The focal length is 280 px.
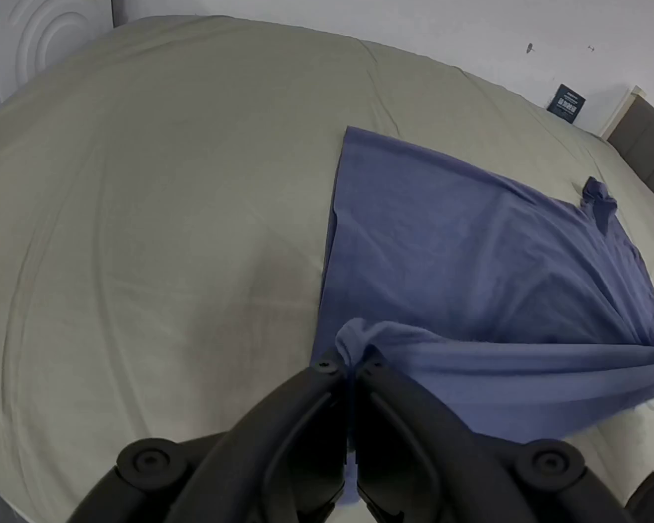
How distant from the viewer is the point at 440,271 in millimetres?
257

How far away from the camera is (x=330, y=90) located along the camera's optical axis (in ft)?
1.341

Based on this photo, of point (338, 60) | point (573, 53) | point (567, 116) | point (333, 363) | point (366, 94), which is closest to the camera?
point (333, 363)

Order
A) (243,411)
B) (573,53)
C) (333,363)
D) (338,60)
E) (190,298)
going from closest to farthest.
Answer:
(333,363) < (243,411) < (190,298) < (338,60) < (573,53)

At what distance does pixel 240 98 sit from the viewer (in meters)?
0.356

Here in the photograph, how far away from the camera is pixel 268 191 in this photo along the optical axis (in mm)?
271

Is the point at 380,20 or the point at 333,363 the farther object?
the point at 380,20

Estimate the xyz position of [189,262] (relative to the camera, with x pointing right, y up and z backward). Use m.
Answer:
(-0.114, -0.003, -0.219)

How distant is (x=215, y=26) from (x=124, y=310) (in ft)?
2.668

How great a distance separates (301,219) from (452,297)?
159 millimetres

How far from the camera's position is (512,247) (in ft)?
0.956

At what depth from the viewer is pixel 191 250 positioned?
0.224 meters

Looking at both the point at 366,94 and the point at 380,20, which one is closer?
the point at 366,94

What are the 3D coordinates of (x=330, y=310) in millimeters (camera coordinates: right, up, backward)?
(3, -39, -221)

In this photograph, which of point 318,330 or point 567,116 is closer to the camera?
point 318,330

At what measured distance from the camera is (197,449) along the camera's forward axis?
0.193ft

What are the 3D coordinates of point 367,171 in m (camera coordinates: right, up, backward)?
(0.046, 0.103, -0.311)

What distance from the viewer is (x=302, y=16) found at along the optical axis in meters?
0.697

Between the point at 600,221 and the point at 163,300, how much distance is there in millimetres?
673

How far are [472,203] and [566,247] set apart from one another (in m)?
0.170

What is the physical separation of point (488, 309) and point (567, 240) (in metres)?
0.215

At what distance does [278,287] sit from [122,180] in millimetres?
208

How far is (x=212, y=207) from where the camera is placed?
25.0cm
